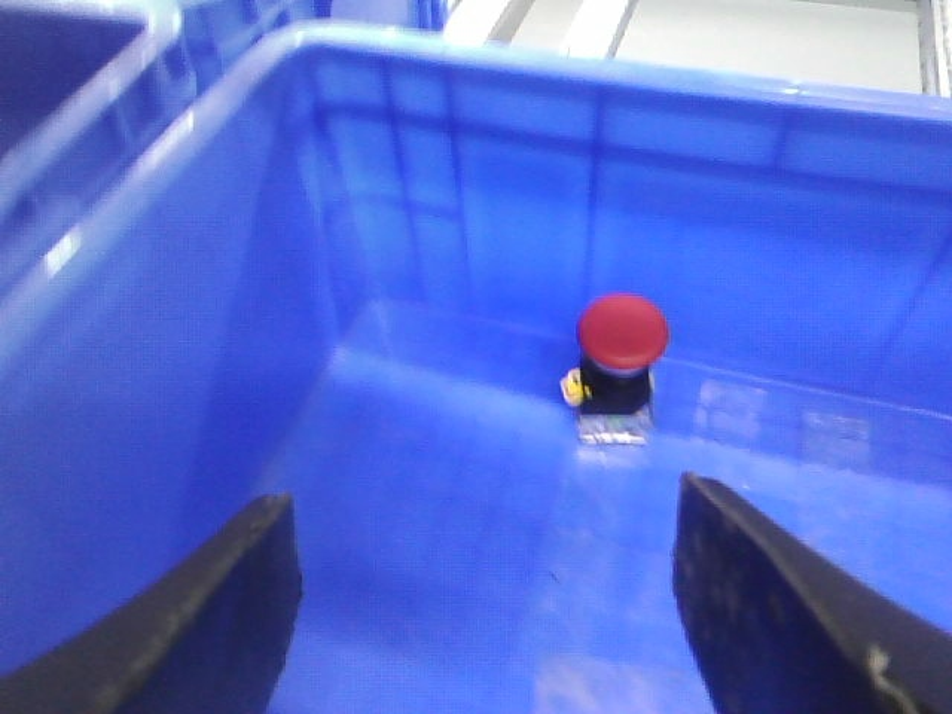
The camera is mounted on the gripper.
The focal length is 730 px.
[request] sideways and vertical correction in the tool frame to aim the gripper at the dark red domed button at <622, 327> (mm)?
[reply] 60 mm right, 34 mm down
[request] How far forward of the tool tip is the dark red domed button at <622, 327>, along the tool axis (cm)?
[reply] around 19.7 cm
